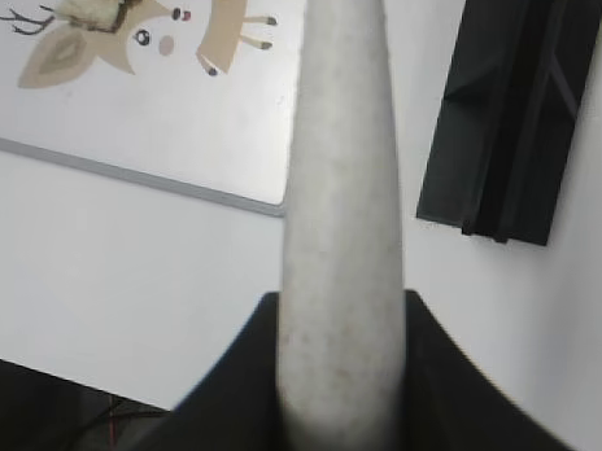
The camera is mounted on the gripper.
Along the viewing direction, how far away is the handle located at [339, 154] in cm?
I'd estimate 9.3 cm.

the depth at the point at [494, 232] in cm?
About 28.1 cm.

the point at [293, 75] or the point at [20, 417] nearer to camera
The point at [293, 75] is closer.

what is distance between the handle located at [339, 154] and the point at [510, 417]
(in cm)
It comes to 4.2 cm.

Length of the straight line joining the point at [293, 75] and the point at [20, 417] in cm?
About 116.3 cm apart.

